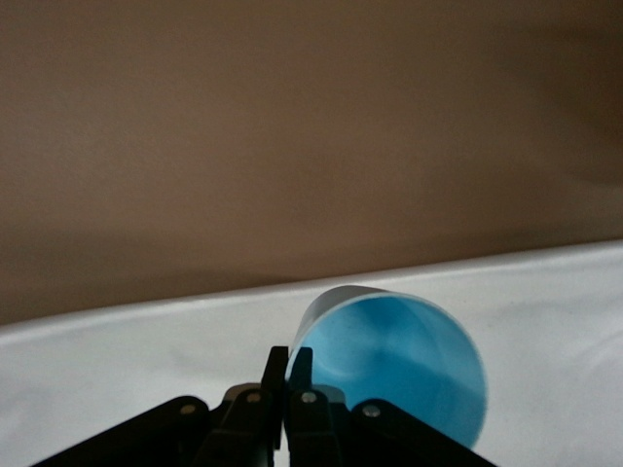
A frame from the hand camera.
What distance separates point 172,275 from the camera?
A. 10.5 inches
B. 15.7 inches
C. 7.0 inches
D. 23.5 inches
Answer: A
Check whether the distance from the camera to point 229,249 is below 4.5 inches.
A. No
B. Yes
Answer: A
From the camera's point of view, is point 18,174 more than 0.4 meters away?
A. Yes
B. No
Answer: B
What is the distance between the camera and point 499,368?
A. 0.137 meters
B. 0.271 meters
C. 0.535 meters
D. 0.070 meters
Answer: B
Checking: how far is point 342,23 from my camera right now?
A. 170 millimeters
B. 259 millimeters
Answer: B
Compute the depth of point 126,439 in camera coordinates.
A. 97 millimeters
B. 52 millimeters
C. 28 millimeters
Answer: A
